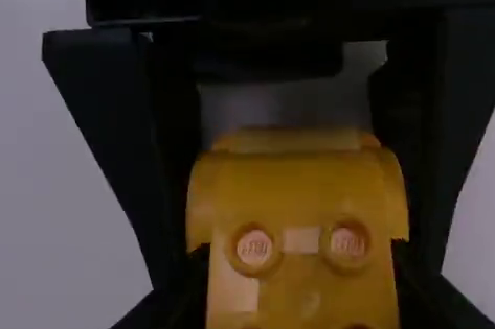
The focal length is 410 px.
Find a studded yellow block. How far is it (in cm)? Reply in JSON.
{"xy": [299, 210], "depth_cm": 7.7}
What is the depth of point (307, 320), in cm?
6.9
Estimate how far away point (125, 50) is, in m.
0.083
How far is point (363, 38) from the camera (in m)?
0.108
